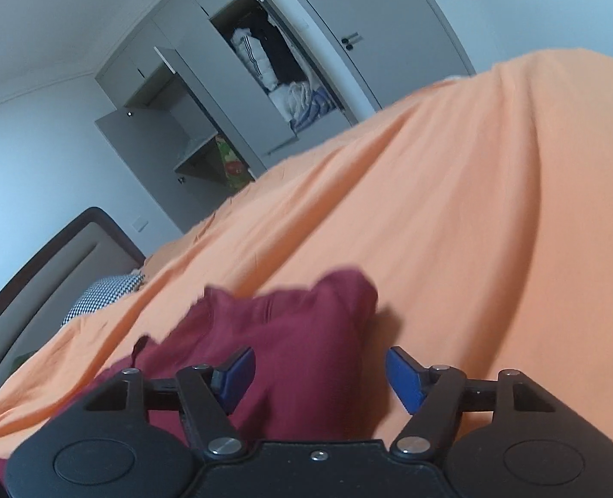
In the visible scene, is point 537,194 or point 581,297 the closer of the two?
point 581,297

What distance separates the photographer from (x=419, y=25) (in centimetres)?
183.9

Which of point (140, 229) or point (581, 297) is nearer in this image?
point (581, 297)

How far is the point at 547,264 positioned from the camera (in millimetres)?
143

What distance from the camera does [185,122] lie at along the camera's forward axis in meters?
3.032

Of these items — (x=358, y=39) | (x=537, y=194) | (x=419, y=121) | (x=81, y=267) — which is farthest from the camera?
(x=358, y=39)

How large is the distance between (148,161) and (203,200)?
0.684 m

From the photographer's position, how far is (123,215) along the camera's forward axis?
218.9 centimetres

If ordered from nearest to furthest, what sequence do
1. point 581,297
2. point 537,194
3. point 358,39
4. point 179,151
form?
point 581,297, point 537,194, point 358,39, point 179,151

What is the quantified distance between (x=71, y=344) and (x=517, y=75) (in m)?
1.177

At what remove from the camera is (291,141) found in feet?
8.211

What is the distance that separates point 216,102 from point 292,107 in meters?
0.619

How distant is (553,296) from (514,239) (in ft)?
0.175

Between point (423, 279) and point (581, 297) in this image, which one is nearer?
point (581, 297)

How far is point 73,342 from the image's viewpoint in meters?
0.722

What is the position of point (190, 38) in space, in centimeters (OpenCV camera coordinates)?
(-93.6, -170.0, 205.5)

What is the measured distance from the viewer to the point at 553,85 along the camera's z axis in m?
0.273

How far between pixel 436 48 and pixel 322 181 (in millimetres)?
2249

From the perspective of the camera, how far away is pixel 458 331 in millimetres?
152

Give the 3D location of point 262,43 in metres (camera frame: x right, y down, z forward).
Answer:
(-0.370, -1.655, 2.192)

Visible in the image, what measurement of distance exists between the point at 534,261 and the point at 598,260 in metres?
0.040

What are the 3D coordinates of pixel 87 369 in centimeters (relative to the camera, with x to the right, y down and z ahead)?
(-42.2, 21.6, 47.8)

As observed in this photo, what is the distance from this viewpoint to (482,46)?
180.7 centimetres
